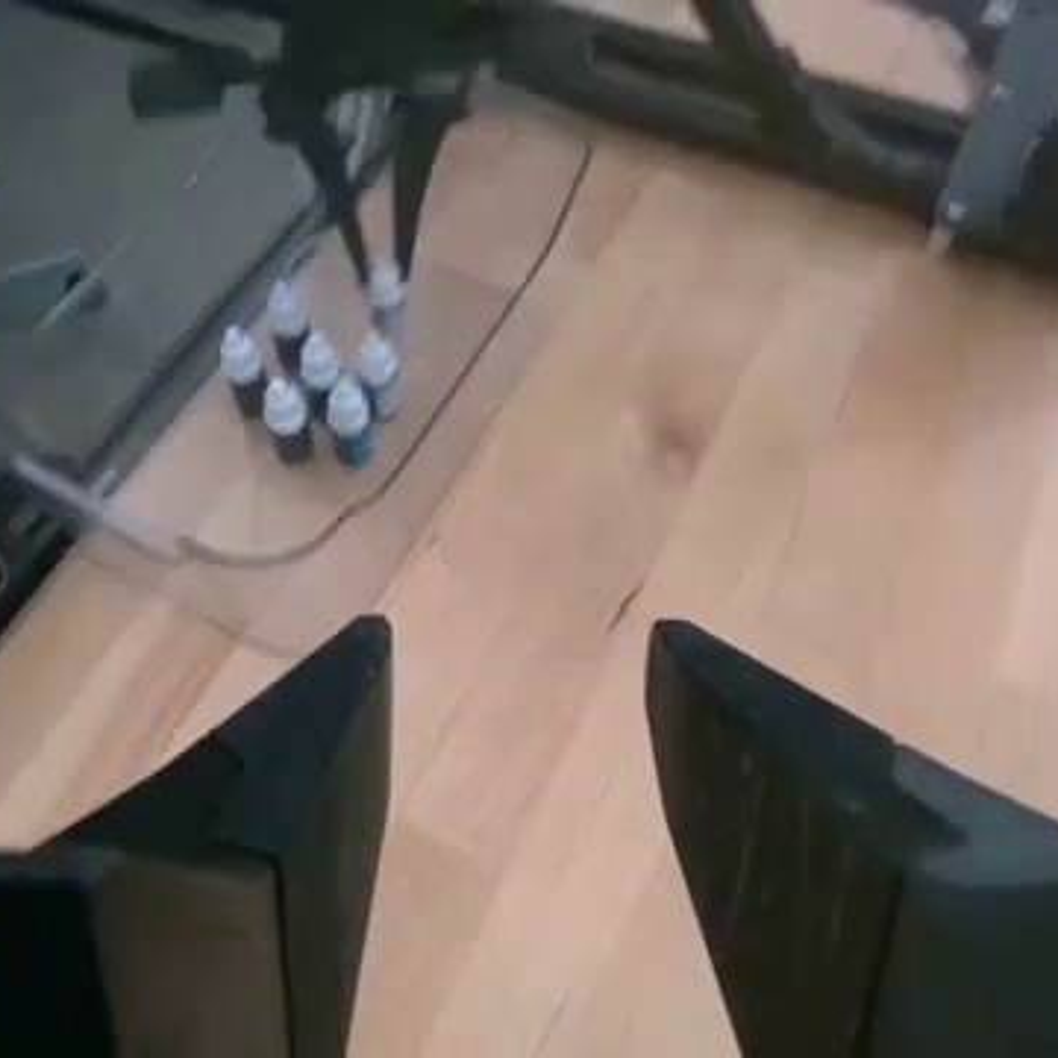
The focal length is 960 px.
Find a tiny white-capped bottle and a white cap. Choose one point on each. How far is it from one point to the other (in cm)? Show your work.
Tiny white-capped bottle: pixel (377, 368), depth: about 43.3 cm
White cap: pixel (286, 409), depth: about 42.0 cm
Offset in the image plane: about 4.4 cm
Depth offset = 43.3 - 42.0 = 1.3 cm
Straight-line distance = sqrt(offset in the image plane^2 + depth offset^2) = sqrt(4.4^2 + 1.3^2) = 4.6 cm
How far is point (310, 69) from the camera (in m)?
0.363
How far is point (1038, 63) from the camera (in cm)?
53.8
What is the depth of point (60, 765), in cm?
38.0
